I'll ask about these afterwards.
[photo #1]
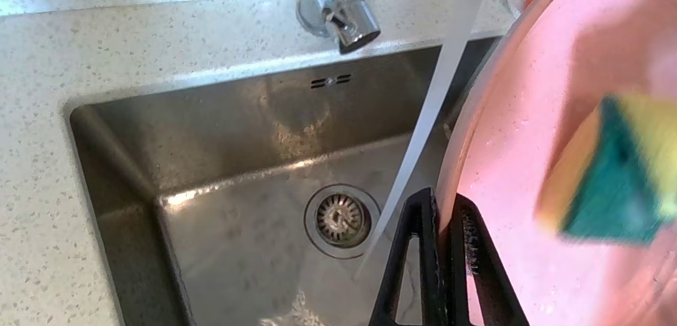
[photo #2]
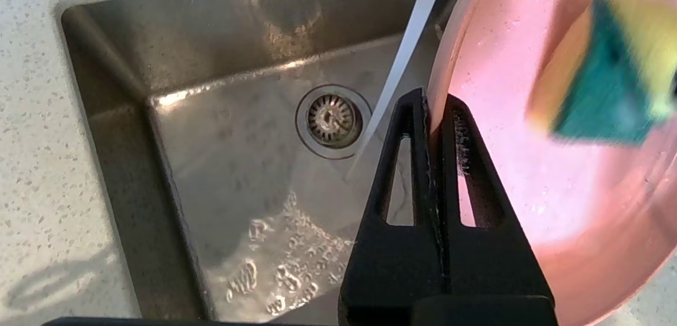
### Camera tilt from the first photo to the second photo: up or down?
down

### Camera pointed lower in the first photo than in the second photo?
no

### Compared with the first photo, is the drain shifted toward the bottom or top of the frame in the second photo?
top

